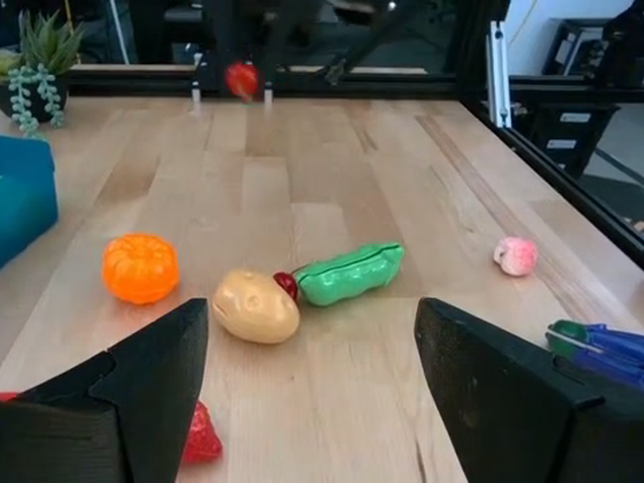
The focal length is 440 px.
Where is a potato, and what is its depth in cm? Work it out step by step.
Location: (255, 310)
Edges: (224, 279), (285, 340)
Size in the image = √((285 - 224)² + (340 - 279)²) = 86 px
Actual size ≈ 5.4 cm
Depth = focal length × actual size / size in the image = 440 × 5.4 / 86 = 27.6 cm
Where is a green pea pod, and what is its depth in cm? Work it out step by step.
Location: (336, 279)
Edges: (346, 254), (359, 294)
Size in the image = √((359 - 346)² + (294 - 254)²) = 42 px
Actual size ≈ 2.9 cm
Depth = focal length × actual size / size in the image = 440 × 2.9 / 42 = 30.4 cm
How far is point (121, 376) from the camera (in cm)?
6.7
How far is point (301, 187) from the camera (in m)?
0.442
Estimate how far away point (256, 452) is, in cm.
22.0
